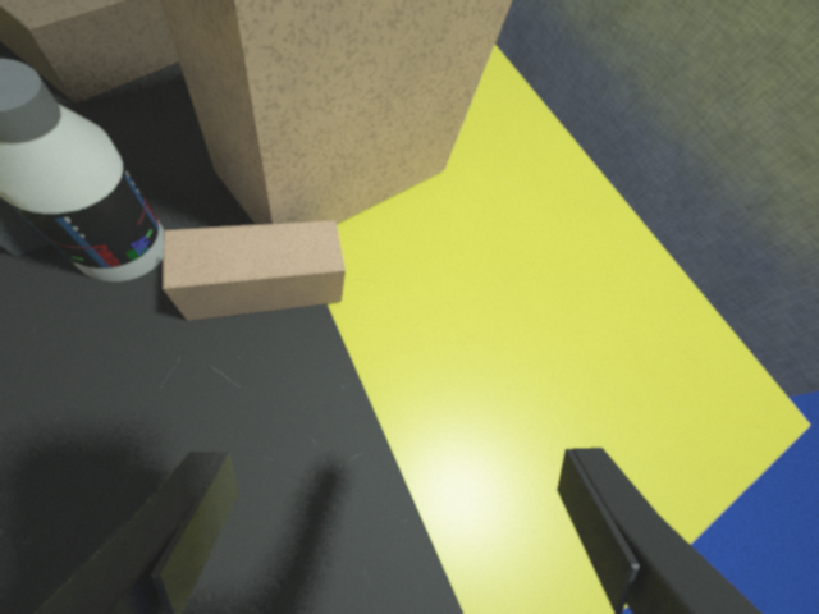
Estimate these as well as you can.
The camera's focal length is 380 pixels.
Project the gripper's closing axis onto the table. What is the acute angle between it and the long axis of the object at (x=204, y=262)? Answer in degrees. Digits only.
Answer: 13
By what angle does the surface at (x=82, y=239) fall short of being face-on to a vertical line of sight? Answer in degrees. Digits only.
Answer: 90
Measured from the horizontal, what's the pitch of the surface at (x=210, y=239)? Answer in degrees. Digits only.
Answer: 0
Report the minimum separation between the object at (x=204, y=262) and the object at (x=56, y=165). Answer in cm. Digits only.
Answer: 1.7
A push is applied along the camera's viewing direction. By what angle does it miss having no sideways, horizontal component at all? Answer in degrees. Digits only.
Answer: 28
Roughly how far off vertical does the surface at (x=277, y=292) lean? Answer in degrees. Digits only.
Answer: 0
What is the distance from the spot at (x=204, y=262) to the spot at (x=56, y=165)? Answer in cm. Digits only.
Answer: 6.7
